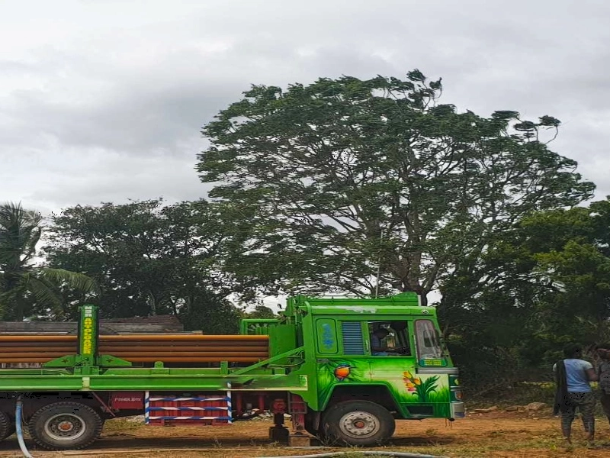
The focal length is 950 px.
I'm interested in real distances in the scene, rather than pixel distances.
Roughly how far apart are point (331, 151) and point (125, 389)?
59.6ft

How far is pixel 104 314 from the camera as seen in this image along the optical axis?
38108 mm

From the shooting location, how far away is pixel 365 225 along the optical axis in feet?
98.4

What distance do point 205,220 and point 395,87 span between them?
7.46 m

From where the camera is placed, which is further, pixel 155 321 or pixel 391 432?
pixel 155 321

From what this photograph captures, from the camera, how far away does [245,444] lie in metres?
14.1

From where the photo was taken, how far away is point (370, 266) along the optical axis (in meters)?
28.4

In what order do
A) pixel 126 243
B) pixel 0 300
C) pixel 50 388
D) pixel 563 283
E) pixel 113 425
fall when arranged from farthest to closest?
pixel 126 243 → pixel 0 300 → pixel 563 283 → pixel 113 425 → pixel 50 388

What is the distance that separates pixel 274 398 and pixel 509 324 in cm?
1471

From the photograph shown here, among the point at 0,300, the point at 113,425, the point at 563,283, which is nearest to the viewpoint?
the point at 113,425

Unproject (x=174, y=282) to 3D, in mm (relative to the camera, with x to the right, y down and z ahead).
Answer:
(-5125, 2097, 37401)

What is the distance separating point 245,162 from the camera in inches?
1219

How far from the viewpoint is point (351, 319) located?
1393 cm

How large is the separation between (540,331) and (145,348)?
15121mm

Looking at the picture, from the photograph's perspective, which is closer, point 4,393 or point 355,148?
point 4,393

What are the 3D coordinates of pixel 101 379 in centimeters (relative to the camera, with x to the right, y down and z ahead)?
(-286, 213, 1320)

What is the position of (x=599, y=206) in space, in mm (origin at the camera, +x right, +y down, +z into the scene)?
(7561, -585, 26123)

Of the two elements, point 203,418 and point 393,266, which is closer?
point 203,418

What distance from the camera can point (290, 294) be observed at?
28.8 metres

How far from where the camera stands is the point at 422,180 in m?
29.6

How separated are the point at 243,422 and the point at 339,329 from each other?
18.4 ft

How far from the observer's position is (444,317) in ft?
95.5

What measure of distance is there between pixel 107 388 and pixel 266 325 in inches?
113
